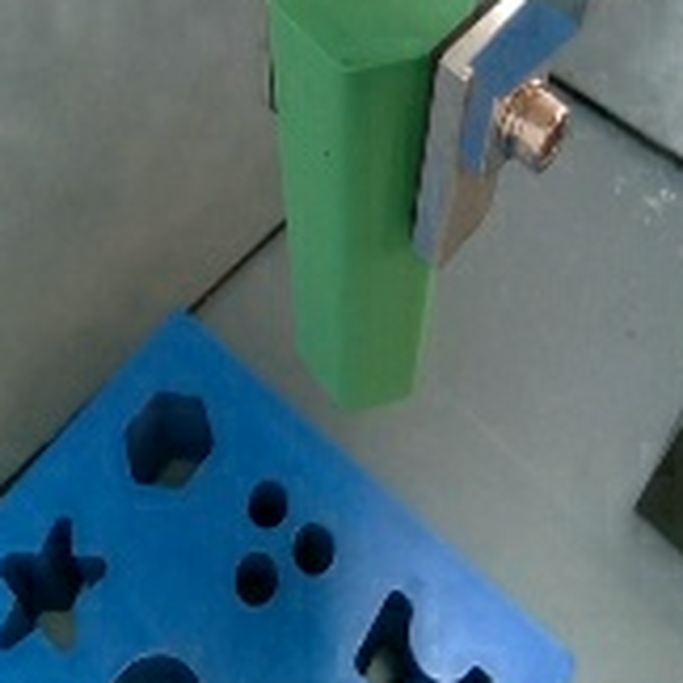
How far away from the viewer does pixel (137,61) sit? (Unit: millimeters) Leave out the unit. 383
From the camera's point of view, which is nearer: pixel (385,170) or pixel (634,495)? pixel (385,170)
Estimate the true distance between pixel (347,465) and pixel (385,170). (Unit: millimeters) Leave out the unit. 199
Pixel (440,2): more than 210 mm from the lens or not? No.
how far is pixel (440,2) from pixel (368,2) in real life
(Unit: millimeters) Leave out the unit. 13
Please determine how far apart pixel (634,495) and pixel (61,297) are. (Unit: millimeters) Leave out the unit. 328
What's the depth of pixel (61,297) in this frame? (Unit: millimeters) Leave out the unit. 364
